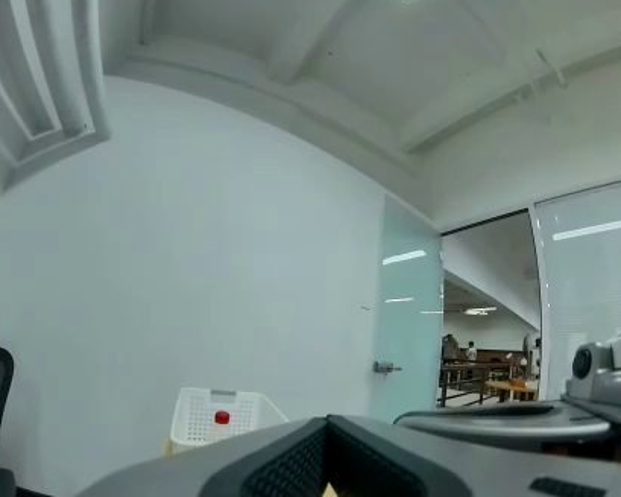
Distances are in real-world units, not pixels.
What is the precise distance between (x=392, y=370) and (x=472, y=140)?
2.639 meters

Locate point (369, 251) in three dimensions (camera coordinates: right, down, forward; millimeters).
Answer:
(446, 15, 1715)

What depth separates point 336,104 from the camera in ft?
7.446

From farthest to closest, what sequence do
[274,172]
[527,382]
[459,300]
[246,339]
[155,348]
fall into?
[459,300] > [527,382] > [274,172] > [246,339] > [155,348]

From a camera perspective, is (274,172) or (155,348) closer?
(155,348)

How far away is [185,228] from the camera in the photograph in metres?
1.146

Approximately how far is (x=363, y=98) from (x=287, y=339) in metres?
2.538

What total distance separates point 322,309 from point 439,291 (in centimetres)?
129.9

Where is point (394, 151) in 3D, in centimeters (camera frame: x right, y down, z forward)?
(93.5, -115.5, 256.7)

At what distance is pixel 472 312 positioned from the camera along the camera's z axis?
3.746 m

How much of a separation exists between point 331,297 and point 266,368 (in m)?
0.602

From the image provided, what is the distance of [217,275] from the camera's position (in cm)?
115.2

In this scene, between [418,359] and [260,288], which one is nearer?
[260,288]

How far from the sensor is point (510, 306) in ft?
10.233

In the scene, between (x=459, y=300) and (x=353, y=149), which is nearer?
(x=353, y=149)

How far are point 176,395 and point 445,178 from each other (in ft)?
10.188

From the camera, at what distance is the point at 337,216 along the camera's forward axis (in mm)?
1658

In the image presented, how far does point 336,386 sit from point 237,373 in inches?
25.10

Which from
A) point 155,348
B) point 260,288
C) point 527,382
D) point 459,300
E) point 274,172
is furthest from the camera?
point 459,300

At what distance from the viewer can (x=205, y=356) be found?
994 millimetres

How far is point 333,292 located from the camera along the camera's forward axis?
145.5 centimetres

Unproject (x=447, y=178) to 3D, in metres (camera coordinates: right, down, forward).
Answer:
(1.540, -0.868, 2.432)

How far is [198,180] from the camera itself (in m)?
1.253
